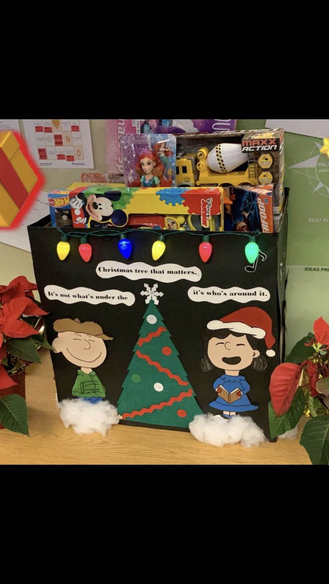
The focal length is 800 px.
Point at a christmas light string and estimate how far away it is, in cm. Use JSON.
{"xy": [157, 244], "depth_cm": 192.5}
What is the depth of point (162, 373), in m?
2.066
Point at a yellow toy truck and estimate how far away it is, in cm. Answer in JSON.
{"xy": [208, 176], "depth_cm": 205.3}
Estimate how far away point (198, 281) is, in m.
1.944
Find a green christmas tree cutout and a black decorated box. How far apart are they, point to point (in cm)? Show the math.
Green christmas tree cutout: pixel (157, 376), depth ≈ 207.2 cm
Black decorated box: pixel (163, 323), depth ≈ 201.2 cm
Difference in the image plane ≈ 13.9 cm
Depth difference = 207.2 − 201.2 = 6.0 cm
Straight-line distance = √(difference in the image plane² + depth difference²) = √(13.9² + 6.0²) = 15.1 cm
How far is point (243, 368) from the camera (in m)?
2.008
